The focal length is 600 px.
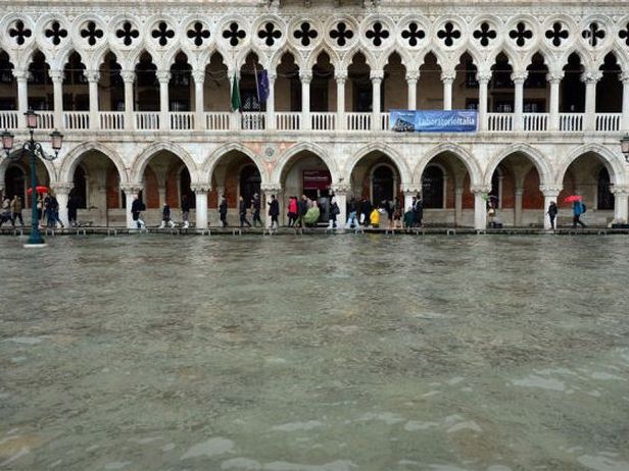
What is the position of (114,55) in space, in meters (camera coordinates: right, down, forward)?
(-8.33, -7.52, 25.35)

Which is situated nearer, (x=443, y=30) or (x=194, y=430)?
(x=194, y=430)

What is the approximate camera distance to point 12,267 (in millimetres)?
14039

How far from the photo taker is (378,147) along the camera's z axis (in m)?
24.3

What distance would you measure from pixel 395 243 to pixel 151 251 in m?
7.62

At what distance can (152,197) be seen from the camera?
27665 mm

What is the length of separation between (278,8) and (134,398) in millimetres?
21091

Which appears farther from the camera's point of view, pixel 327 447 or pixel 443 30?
pixel 443 30

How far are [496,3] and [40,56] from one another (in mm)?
19000

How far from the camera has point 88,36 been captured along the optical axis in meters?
24.5

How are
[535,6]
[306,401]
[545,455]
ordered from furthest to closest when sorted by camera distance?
[535,6] > [306,401] > [545,455]

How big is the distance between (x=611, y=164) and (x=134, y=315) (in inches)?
837

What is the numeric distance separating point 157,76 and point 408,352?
20412mm

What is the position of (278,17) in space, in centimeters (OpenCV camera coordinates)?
(-144, -868, 2400)

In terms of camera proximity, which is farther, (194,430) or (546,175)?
(546,175)

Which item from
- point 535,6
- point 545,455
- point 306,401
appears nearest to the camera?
point 545,455

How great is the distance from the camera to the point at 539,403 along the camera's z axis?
5453 mm

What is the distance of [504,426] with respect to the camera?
16.3 feet

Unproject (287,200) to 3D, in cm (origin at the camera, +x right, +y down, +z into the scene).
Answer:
(-122, -159, 2726)

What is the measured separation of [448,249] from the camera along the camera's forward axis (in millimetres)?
17741

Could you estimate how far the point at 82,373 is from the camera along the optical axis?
20.9 feet

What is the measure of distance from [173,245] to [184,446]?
15.0 metres

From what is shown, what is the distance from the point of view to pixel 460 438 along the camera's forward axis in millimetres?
4744
